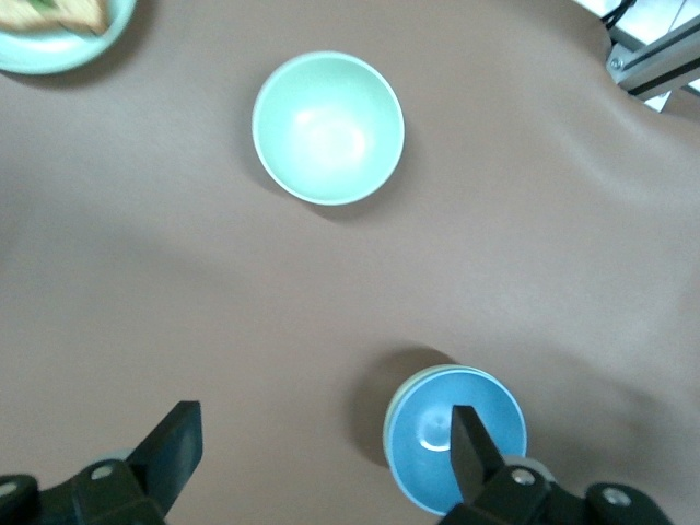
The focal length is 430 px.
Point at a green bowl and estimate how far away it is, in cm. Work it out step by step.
Position in the image: (326, 114)
Edge pixels: (273, 73), (383, 183)
Apparent span = sqrt((383 - 273)**2 + (183 - 73)**2) = 156 px
True span ~ 13.7 cm
Depth = focal length * true span / apparent span = 430 * 13.7 / 156 = 37.8 cm
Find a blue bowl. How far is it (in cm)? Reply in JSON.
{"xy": [419, 412], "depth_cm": 43.1}
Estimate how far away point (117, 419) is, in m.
0.429
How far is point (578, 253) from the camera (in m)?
0.462
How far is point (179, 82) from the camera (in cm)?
41.8
